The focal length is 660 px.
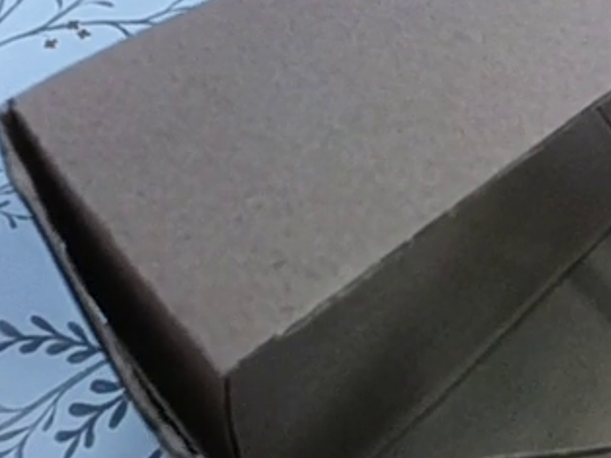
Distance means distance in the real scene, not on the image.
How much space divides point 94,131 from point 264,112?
2.0cm

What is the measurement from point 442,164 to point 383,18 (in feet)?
0.091

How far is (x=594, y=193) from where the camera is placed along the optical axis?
0.205 metres

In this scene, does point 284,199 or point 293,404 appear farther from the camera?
point 293,404

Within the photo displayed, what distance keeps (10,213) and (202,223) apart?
4.61 inches

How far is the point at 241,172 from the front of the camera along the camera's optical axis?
0.072m

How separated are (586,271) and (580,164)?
0.038m

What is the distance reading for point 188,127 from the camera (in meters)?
0.076

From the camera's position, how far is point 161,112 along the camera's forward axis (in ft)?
0.255

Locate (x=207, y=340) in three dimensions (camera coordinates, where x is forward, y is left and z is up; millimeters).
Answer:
(60, 9, -10)

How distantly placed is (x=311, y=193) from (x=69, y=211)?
1.10 inches

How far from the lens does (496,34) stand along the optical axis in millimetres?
87

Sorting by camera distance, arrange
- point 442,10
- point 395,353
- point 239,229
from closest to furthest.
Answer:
point 239,229 < point 442,10 < point 395,353

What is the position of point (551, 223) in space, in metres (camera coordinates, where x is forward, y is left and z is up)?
(0.196, -0.076, 0.002)

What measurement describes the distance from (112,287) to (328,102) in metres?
0.033

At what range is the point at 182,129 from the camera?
0.249 feet

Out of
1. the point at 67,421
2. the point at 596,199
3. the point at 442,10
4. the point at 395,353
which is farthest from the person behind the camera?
the point at 596,199

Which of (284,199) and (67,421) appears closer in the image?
(284,199)

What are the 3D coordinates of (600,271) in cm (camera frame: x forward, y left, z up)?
(19.3, -9.2, -1.3)

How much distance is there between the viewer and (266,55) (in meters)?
0.084

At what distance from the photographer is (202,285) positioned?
0.063 meters

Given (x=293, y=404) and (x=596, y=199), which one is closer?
(x=293, y=404)

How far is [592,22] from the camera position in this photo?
3.56 inches
